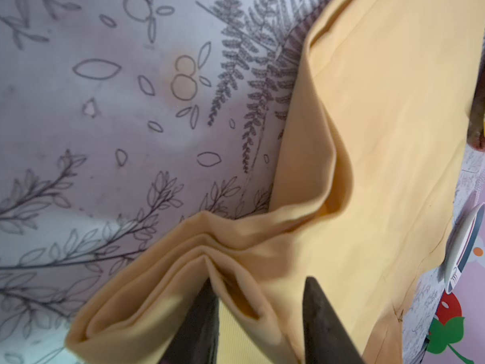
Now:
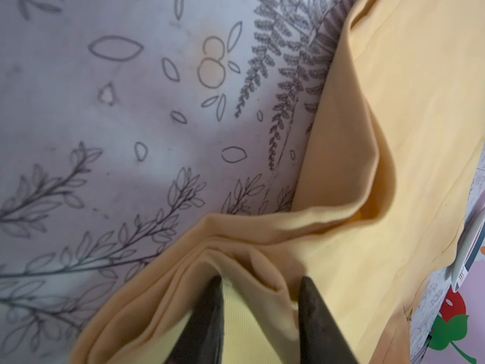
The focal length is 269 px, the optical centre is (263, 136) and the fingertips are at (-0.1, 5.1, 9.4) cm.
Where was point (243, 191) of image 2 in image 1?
[220, 192]
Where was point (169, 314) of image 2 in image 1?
[150, 304]
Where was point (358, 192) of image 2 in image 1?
[321, 188]
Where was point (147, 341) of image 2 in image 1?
[134, 324]
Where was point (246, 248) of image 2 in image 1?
[225, 245]
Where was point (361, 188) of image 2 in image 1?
[323, 184]
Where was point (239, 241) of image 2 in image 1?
[215, 238]
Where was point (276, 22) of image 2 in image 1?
[243, 41]
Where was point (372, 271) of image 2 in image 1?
[355, 270]
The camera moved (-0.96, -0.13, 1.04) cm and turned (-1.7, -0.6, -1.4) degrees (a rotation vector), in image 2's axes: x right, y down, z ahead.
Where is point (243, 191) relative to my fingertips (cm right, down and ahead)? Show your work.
In image 1: (220, 192)
Lens distortion: small
Corrected for the turn = (220, 192) rotated by (1.7, 0.6, 1.4) degrees = (222, 183)
Shift in x = 222 - 243 = -21 px
Pixels from centre = 222 - 263 = -41 px
Depth = (focal length · move right - pixels from centre · move ahead) / shift = (269 · (-0.96) - (-41) · 1.04) / (-21) = (-258.24 - (-42.64)) / (-21) = -215.6 / (-21) = 10.3 cm
Right of the camera ≈ -0.7 cm
Down from the camera ≈ 1.9 cm
From the fingertips = (right, down, depth) - fingertips = (-0.7, 1.9, 10.3) - (-0.1, 5.1, 9.4) = (-0.6, -3.2, 0.9) cm
Would closing now pinch that exact spot? no
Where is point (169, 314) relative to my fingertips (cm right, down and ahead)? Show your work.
In image 1: (150, 304)
Lens distortion: small
Corrected for the turn = (150, 304) rotated by (1.7, 0.6, 1.4) degrees = (151, 290)
Shift in y = 290 - 314 = -24 px
Pixels from centre = 290 - 136 = 154 px
Depth = (focal length · move down - pixels from centre · move ahead) / shift = (269 · (-0.13) - 154 · 1.04) / (-24) = (-34.97 - 160.16) / (-24) = -195.13 / (-24) = 8.1 cm
Right of the camera ≈ -2.8 cm
Down from the camera ≈ 5.0 cm
From the fingertips = (right, down, depth) - fingertips = (-2.8, 5.0, 8.1) - (-0.1, 5.1, 9.4) = (-2.7, -0.1, -1.3) cm
Would closing now pinch that exact spot? maybe
